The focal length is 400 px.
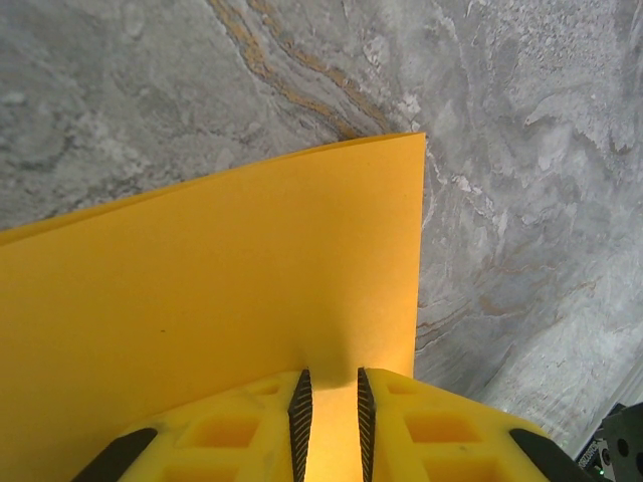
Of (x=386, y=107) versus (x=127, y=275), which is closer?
(x=127, y=275)

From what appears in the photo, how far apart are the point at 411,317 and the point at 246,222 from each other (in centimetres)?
6.1

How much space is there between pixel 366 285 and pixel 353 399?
0.033 m

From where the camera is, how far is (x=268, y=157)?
2.77 inches

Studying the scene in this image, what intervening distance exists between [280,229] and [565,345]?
222 mm

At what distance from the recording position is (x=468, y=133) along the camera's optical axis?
10.6 cm

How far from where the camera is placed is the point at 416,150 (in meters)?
0.091

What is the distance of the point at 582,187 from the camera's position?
0.563 ft

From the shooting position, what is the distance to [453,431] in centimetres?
6.8

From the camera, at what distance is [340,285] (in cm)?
8.8

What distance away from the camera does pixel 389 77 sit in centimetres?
8.3

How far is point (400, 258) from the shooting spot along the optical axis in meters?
0.099

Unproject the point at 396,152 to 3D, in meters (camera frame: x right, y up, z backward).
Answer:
(0.016, 0.020, -0.088)

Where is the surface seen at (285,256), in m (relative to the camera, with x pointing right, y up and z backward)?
(-0.008, -0.003, -0.077)

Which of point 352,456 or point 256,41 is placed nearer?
point 256,41

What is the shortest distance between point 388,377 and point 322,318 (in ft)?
0.061

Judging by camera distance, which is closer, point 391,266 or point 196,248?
point 196,248
